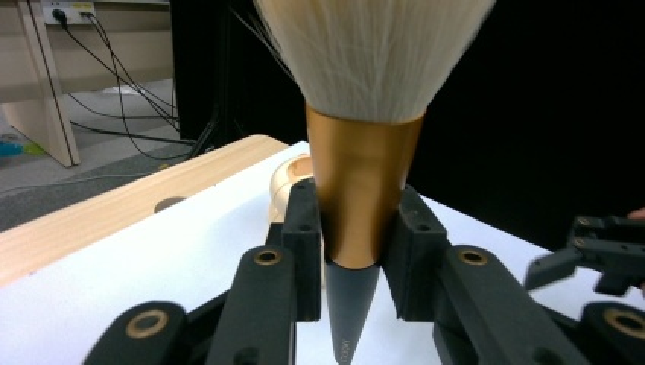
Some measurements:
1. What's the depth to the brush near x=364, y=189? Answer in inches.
2.9in
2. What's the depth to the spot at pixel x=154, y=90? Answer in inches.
85.3in
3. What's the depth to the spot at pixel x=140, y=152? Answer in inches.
67.2in
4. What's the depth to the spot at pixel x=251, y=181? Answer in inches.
17.9in
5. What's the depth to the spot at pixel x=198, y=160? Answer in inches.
20.3in
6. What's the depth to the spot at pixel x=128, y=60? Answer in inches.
60.0in
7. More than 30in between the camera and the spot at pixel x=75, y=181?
Yes
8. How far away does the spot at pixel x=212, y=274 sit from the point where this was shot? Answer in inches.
12.3in
